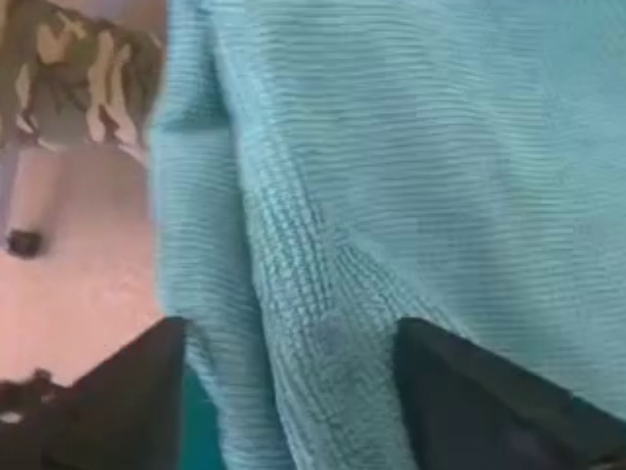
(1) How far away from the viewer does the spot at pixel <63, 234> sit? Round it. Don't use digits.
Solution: forty-two inches
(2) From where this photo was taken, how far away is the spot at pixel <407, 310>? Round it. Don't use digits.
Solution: five inches
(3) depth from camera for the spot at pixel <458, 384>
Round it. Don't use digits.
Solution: three inches
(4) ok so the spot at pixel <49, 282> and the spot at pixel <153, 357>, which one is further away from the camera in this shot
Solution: the spot at pixel <49, 282>
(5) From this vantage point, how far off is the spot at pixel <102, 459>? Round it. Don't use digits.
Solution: two inches
